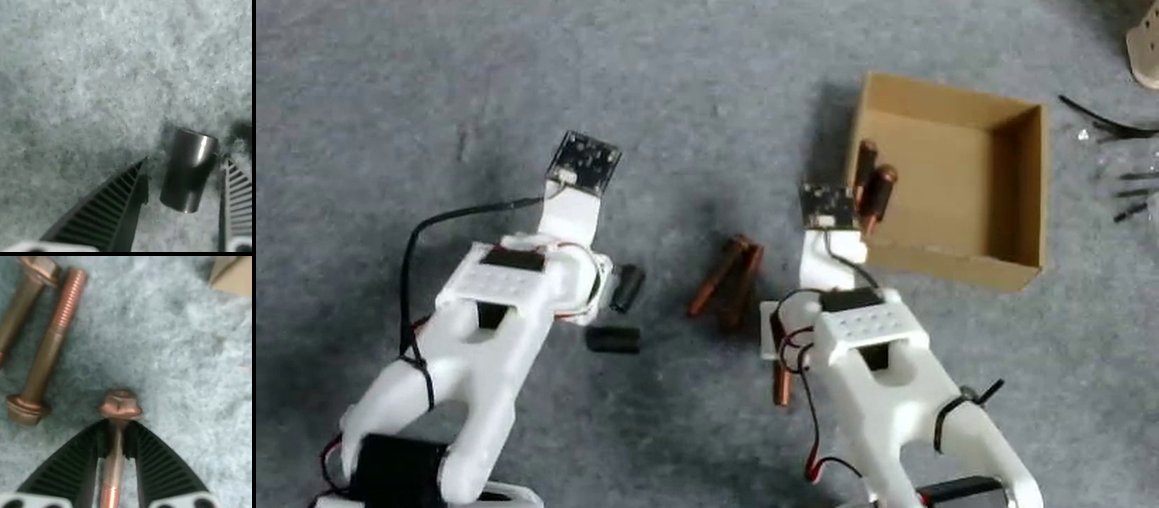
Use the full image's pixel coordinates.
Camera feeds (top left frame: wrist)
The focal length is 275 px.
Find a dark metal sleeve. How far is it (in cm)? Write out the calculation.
Location: (188, 169)
Edges: (180, 211), (199, 132)
Apparent size = √((199 - 180)² + (211 - 132)²) = 81 px
Real size ≈ 3.6 cm
Depth = focal length · real size / apparent size = 275 · 3.6 / 81 = 12.2 cm
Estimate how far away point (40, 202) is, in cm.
14.7
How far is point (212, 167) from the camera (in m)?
0.127
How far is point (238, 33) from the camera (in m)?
0.132
